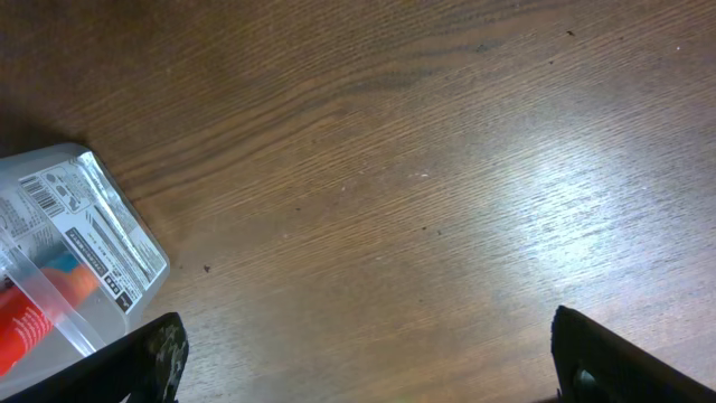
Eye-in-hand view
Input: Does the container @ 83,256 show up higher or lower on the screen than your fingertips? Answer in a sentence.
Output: The container @ 83,256 is higher in the photo.
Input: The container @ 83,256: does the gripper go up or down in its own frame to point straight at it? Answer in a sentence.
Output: You'd move down.
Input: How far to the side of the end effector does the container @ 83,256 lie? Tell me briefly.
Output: Something like 14.7 centimetres left.
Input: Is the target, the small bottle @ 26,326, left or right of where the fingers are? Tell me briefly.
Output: Left, no doubt.
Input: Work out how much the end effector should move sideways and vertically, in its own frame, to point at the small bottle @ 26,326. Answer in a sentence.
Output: Move 15.1 centimetres left and 5.0 centimetres down.
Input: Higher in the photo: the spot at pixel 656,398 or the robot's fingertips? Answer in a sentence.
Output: The robot's fingertips are higher in the photo.
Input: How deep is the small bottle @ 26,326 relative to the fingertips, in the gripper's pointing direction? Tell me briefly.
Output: 5.3 centimetres from the fingertips.
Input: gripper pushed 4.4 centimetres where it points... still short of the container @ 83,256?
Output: yes
